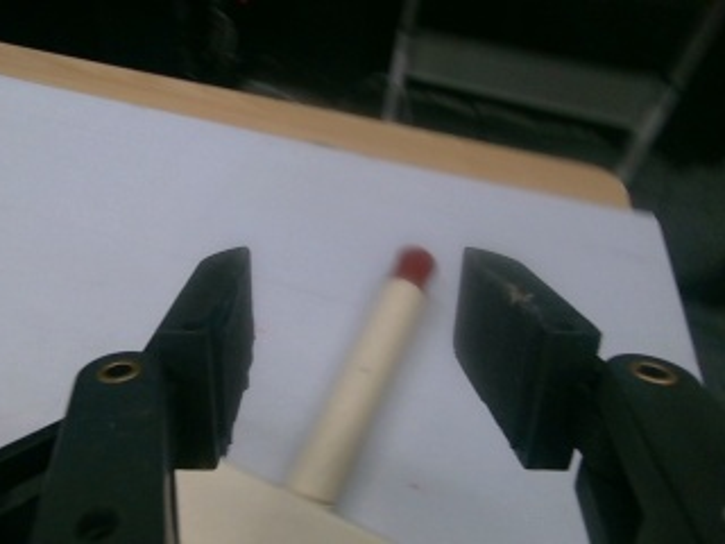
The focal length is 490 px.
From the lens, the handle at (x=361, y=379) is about 0.232 metres away.
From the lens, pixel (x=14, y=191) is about 0.297 metres away.
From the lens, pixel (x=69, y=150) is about 0.338 metres away.
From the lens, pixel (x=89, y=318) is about 0.235 metres away.
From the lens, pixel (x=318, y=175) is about 0.354 metres away.
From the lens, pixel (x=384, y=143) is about 0.426 metres away.
